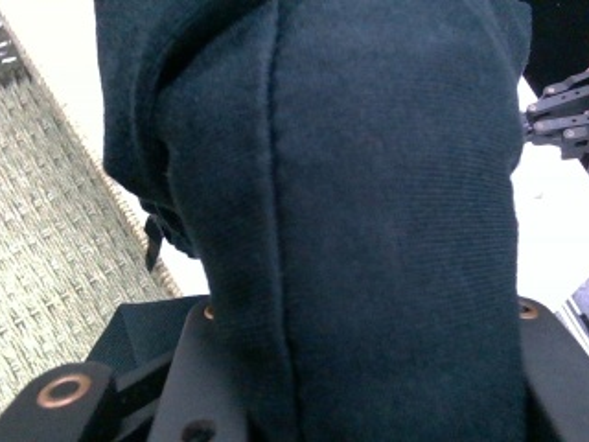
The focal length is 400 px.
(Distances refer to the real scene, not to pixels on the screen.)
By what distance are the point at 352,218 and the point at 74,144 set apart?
1.133 ft

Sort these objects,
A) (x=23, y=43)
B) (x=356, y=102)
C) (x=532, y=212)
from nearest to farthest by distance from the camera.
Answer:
(x=356, y=102), (x=23, y=43), (x=532, y=212)

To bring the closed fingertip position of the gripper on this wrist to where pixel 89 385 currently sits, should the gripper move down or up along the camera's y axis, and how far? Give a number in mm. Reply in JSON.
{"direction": "down", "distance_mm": 20}

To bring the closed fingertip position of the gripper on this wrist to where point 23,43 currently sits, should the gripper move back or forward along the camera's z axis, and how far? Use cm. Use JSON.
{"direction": "forward", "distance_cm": 21.5}

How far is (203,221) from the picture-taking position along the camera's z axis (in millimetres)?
61

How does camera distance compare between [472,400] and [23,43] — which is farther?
[23,43]

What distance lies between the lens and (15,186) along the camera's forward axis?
315mm

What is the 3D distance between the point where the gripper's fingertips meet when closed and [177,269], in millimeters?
250

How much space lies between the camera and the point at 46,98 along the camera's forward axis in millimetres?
331

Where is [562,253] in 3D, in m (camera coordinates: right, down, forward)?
(0.341, 0.041, 0.492)

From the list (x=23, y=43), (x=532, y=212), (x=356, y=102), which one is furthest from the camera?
(x=532, y=212)

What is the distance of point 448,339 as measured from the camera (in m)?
0.05

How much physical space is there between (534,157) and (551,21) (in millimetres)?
228

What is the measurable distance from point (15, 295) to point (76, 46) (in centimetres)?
21.4

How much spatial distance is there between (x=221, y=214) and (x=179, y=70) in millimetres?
24

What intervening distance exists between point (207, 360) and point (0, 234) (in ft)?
1.02

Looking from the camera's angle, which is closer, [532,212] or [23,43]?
[23,43]

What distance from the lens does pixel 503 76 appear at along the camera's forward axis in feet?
0.20

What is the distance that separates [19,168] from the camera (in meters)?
0.32

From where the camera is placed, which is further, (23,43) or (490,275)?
(23,43)

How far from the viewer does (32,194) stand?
12.51 inches

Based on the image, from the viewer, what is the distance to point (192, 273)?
1.113ft

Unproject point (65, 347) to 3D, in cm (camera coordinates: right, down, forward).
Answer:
(-17.0, 9.4, 30.2)

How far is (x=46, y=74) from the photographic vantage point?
1.082 feet

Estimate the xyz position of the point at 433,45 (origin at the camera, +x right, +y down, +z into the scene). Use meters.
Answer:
(0.019, -0.024, 0.053)

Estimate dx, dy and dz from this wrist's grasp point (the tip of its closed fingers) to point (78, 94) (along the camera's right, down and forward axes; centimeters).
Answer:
(-19.9, -11.5, 23.4)
